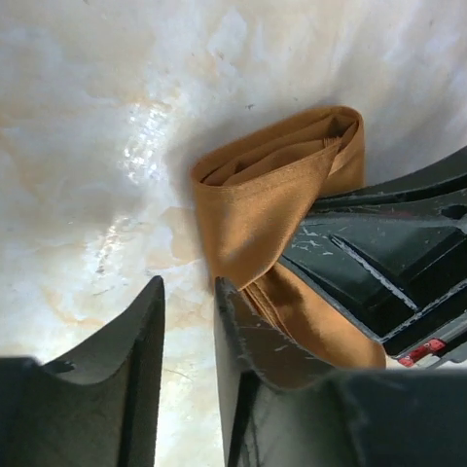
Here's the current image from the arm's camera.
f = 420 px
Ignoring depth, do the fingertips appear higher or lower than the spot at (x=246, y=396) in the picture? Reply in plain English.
In the picture, the fingertips appear higher than the spot at (x=246, y=396).
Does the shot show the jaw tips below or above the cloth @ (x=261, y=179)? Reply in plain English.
The jaw tips appear below the cloth @ (x=261, y=179) in the shot.
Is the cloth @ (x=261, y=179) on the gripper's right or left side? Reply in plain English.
The answer is right.
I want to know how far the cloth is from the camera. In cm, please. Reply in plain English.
Approximately 15.4 cm.
